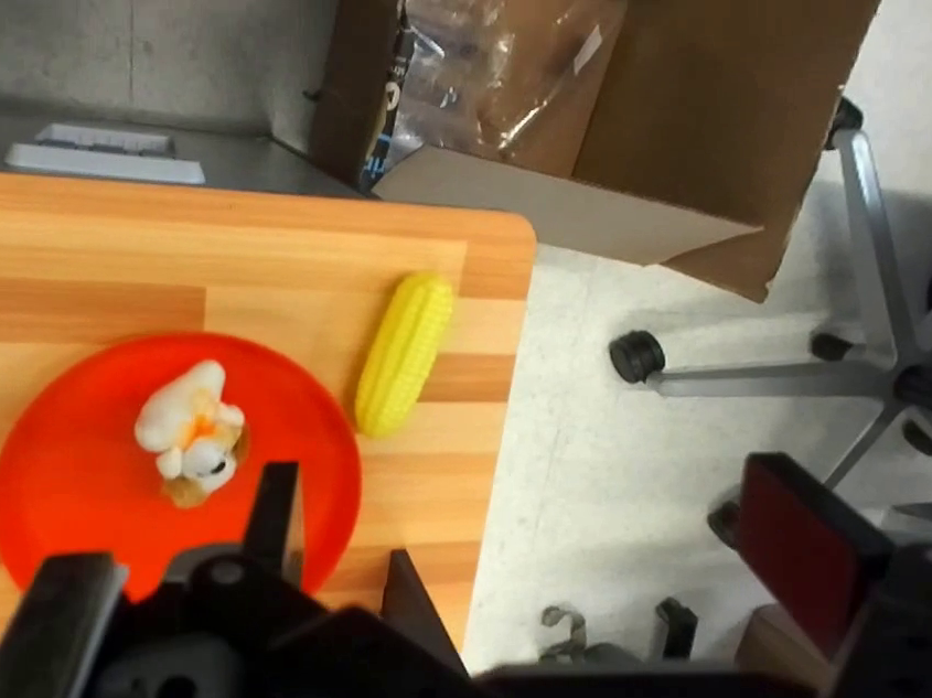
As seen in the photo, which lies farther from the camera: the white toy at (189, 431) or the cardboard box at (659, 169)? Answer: the cardboard box
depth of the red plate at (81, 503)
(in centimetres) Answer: about 41.0 centimetres
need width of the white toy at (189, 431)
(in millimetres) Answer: about 44 millimetres
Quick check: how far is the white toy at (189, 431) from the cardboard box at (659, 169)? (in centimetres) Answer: about 67.5 centimetres
